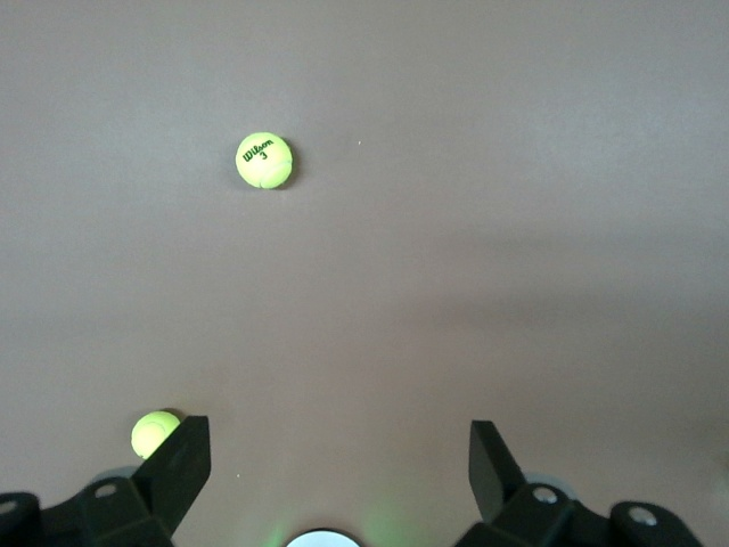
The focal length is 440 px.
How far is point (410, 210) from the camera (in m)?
0.603
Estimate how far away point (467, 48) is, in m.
0.562
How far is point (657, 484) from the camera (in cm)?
69.1
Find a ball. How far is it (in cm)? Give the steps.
Position in the image: (264, 160)
Endpoints: (236, 160), (292, 160)
Span in pixels = 292 - 236 = 56 px
Actual span: about 6.8 cm
Depth = focal length * actual span / span in pixels = 440 * 6.8 / 56 = 53.4 cm
